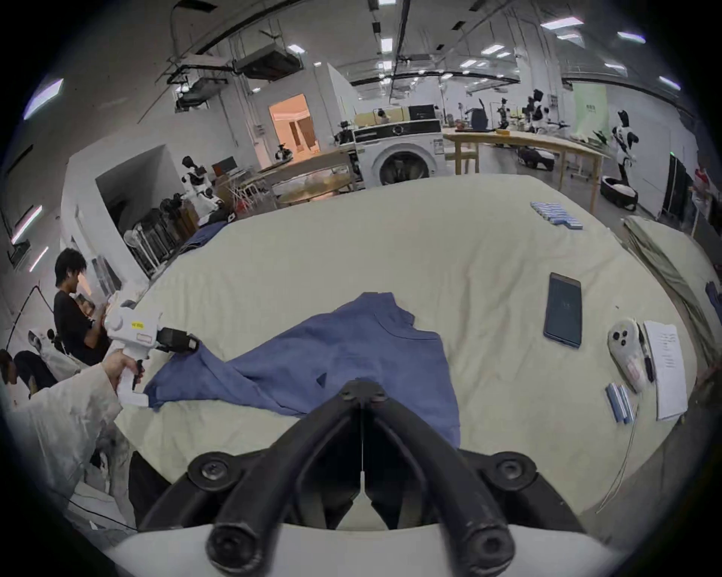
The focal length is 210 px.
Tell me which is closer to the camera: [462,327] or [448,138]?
[462,327]

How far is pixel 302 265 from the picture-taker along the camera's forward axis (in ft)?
1.83

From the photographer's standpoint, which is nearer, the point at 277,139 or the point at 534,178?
the point at 534,178

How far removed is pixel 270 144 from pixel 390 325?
699.5 cm

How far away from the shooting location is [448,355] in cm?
28.8

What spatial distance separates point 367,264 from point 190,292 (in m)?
0.63

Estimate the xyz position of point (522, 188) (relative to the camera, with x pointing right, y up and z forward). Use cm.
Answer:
(67.1, 41.9, 66.1)

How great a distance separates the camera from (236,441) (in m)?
0.24

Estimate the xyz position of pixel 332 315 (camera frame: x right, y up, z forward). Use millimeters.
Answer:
(-50, -47, 375)

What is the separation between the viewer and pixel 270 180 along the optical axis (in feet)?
5.04

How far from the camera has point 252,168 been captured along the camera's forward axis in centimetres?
485.4

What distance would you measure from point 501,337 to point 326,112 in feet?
21.96

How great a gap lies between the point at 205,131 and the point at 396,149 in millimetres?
5849

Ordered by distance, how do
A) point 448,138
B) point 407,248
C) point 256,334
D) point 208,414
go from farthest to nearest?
point 448,138 > point 407,248 > point 256,334 > point 208,414

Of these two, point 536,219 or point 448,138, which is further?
point 448,138

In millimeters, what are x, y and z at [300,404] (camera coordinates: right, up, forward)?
(-87, -166, 272)

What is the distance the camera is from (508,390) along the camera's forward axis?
222 mm

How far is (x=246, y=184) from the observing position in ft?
4.87

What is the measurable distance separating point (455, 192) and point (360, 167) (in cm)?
86.3

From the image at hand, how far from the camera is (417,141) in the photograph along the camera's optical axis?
1.16 m

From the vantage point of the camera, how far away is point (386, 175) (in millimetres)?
1386

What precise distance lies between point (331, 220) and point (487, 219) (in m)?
0.52

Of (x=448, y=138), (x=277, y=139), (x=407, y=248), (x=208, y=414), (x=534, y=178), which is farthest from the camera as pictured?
(x=277, y=139)
